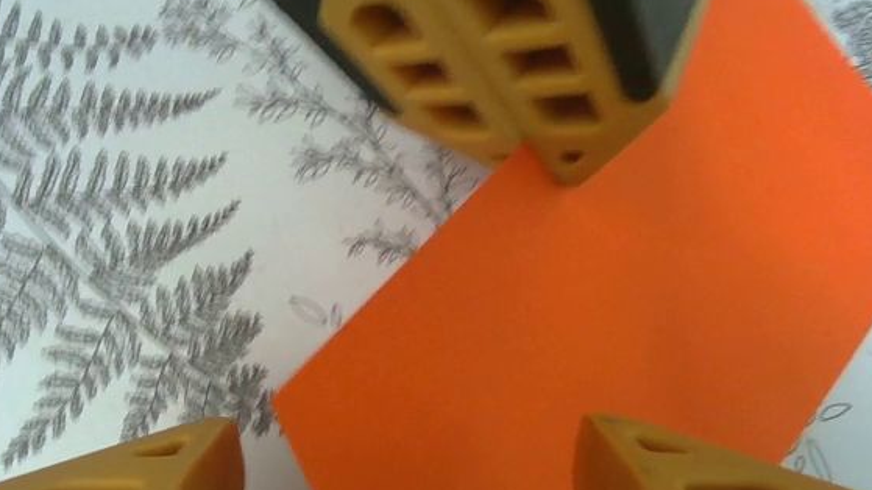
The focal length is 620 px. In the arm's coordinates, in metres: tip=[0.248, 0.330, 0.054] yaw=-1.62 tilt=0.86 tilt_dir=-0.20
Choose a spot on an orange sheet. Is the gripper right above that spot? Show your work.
Orange sheet: pixel (420, 467)
Spot straight below the gripper: (390, 452)
Gap right in the picture ≈ 0.006 m
Gap up in the picture ≈ -0.002 m
Picture right, in the arm's axes = (cos(yaw), sin(yaw)) = (cos(-1.62), sin(-1.62)) = (-0.049, -0.999)
Picture up, in the arm's axes = (-sin(yaw), cos(yaw)) = (0.999, -0.049)
Move = gap right × picture right + gap up × picture up = 0.006 × (-0.049, -0.999) + (-0.002) × (0.999, -0.049) = (-0.002, -0.006) m
New position = tip + move = (0.248, 0.330) + (-0.002, -0.006) = (0.246, 0.324) m
Distance to move = √((-0.002)² + (-0.006)²) = 0.006 m
Lined up (within 0.02 m)? 0.006 < 0.02, so yes
